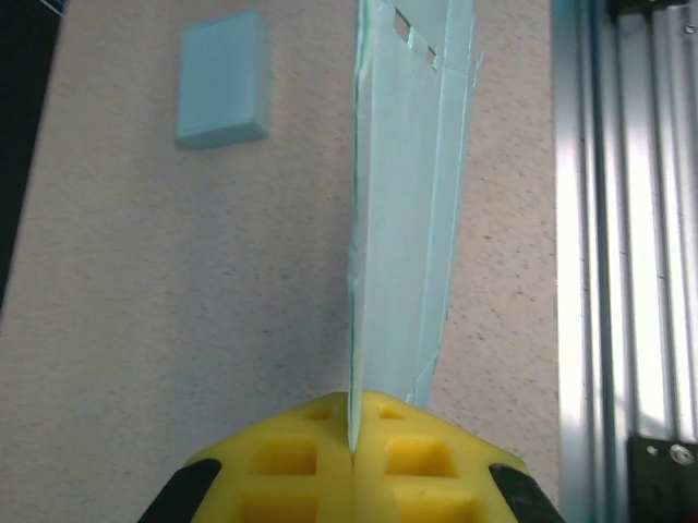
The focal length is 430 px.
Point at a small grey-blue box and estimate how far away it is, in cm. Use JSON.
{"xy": [226, 51], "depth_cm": 50.8}
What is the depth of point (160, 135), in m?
0.565
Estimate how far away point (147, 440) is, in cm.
48.6
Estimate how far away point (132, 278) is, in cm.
53.4
